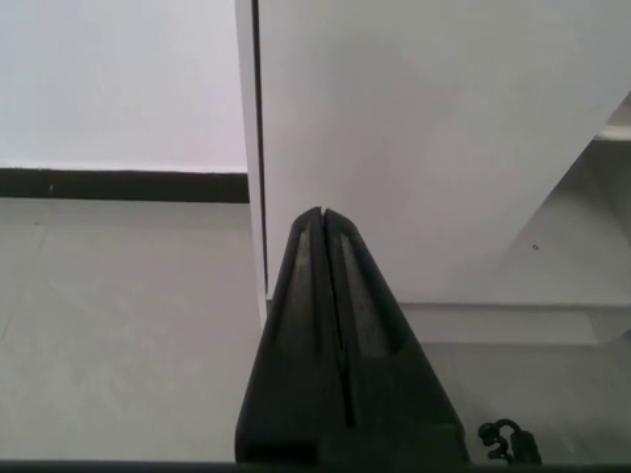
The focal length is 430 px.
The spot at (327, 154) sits 352 mm from the camera.
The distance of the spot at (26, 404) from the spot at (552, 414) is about 770 mm.
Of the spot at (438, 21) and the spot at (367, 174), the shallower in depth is the spot at (438, 21).
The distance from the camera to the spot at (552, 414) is 642 mm.
